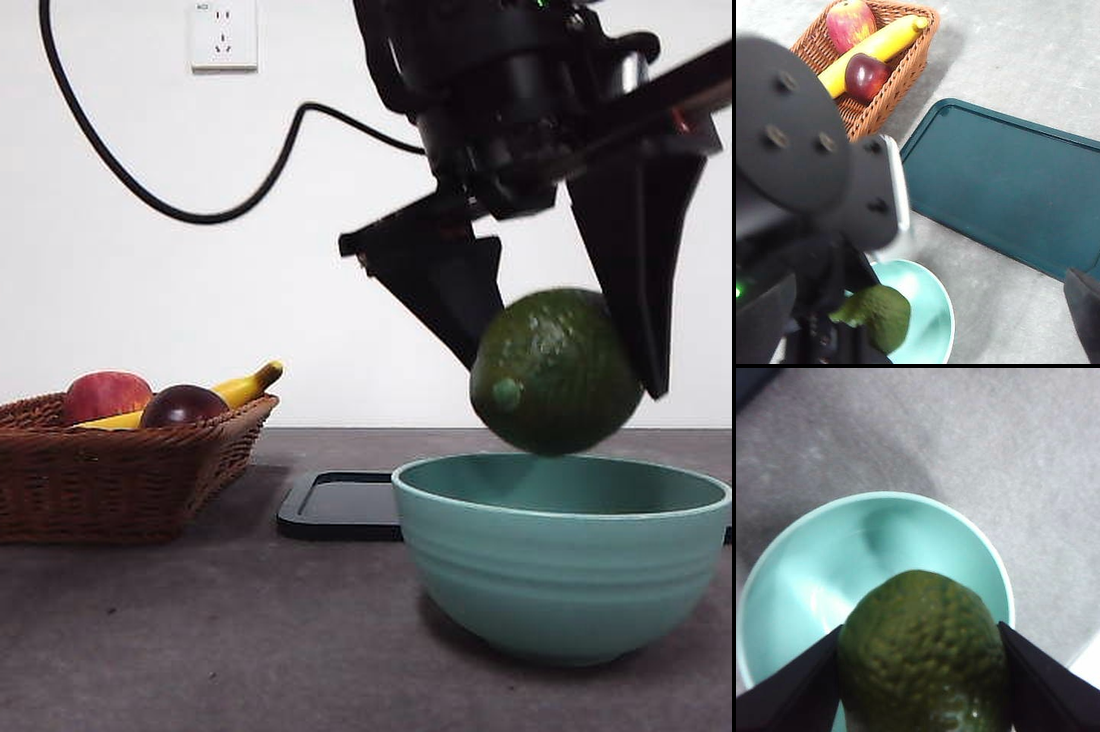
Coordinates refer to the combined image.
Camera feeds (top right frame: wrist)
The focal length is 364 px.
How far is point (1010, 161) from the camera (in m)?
0.43
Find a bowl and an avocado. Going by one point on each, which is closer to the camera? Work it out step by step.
Bowl: pixel (935, 325), depth ≈ 34.0 cm
Avocado: pixel (878, 315), depth ≈ 23.8 cm
Comparison: 23.8 < 34.0
Answer: avocado
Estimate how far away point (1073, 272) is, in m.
0.12
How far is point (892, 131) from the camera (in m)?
0.49
